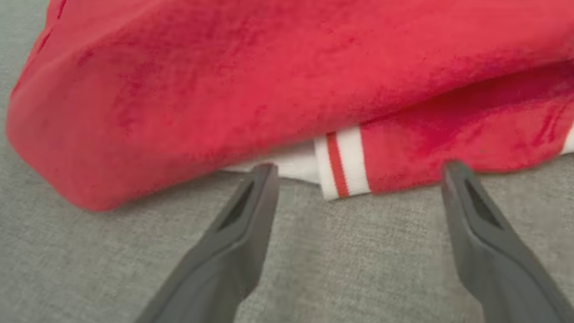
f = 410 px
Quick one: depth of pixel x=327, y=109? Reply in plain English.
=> Roughly 14 centimetres from the viewpoint.
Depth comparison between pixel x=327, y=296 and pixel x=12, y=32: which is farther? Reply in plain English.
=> My answer is pixel x=12, y=32.
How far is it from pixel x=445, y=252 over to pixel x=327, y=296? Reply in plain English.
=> Approximately 4 centimetres.
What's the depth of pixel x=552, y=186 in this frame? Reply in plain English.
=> It's about 12 centimetres away.
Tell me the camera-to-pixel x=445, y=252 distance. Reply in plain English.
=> Approximately 11 centimetres.
